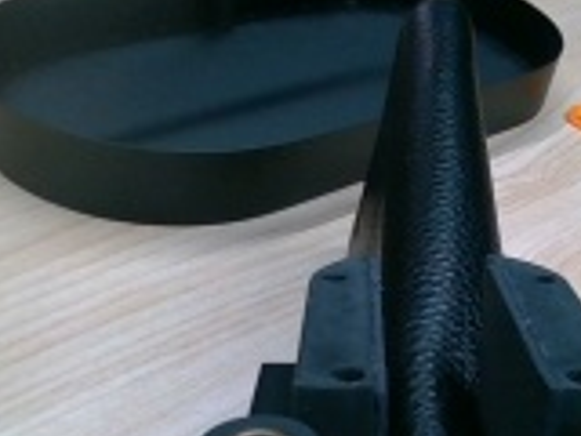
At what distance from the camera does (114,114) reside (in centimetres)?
34.1

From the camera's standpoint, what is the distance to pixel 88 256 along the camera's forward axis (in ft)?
0.86

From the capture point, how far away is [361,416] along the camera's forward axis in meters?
0.07

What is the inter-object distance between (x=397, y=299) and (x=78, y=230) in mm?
171

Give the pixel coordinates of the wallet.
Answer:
(441, 172)

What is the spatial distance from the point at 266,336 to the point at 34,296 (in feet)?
0.23

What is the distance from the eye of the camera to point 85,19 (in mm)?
379

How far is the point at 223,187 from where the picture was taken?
0.28 m

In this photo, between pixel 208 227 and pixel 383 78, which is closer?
pixel 208 227

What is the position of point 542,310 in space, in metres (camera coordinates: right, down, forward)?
(0.029, 0.011, 0.088)

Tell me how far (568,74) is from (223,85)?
0.20 m

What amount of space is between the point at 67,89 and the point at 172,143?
61 mm

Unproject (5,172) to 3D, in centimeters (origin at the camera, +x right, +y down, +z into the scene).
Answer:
(-10.1, -1.6, 29.1)

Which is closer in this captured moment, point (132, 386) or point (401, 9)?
point (132, 386)

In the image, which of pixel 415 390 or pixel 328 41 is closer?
pixel 415 390

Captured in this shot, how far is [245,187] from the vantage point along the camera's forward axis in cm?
28.2

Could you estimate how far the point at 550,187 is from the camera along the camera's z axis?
0.34 m

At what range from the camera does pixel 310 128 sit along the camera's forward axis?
350mm
